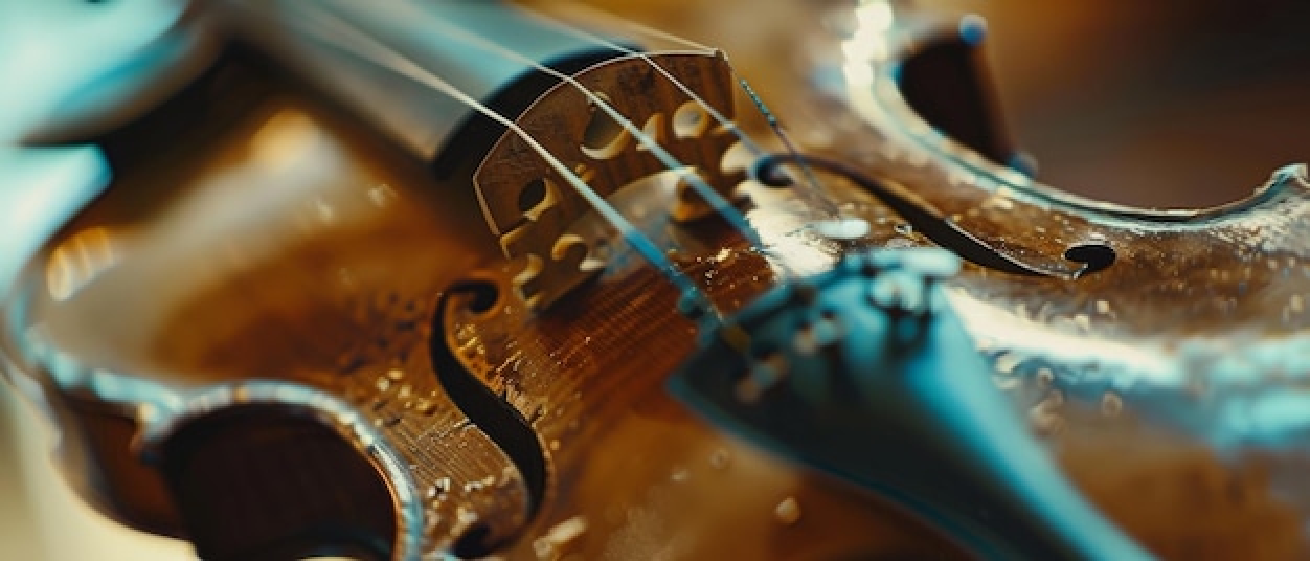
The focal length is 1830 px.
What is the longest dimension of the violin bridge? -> 3.9 centimeters
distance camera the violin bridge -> 24.9 centimeters
